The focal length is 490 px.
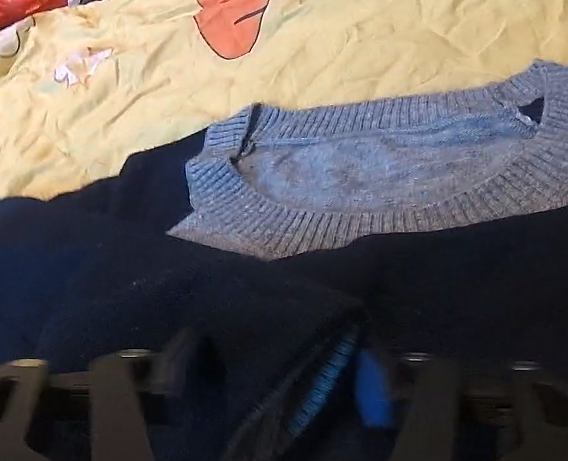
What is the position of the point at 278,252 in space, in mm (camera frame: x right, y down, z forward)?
(-2, 9, 203)

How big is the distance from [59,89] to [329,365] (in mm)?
387

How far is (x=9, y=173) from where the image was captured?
1.143 feet

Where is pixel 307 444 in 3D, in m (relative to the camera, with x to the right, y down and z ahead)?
(0.006, 0.054, 0.115)

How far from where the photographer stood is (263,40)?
0.317 m

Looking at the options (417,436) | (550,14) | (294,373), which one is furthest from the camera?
(550,14)

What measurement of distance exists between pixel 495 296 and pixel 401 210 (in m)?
0.057

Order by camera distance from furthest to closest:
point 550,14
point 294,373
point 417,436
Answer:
point 550,14, point 294,373, point 417,436

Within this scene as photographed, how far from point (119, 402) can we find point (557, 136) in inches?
7.36

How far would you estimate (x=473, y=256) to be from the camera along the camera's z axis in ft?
0.523

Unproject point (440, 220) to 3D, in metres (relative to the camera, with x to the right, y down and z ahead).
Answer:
(0.060, -0.004, 0.180)

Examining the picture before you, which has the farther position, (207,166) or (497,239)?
(207,166)

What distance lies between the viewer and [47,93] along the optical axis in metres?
0.409

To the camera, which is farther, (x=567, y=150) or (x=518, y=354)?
(x=567, y=150)

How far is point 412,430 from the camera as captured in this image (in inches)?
2.71

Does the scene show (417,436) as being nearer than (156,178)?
Yes

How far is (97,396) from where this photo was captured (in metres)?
0.077

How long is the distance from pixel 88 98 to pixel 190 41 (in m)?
0.095

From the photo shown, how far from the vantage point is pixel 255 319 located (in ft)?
0.435

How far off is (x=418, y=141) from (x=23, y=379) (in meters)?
0.184

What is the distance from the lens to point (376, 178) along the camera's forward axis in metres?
0.208

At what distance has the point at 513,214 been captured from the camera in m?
0.167

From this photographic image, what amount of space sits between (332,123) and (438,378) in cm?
17.8
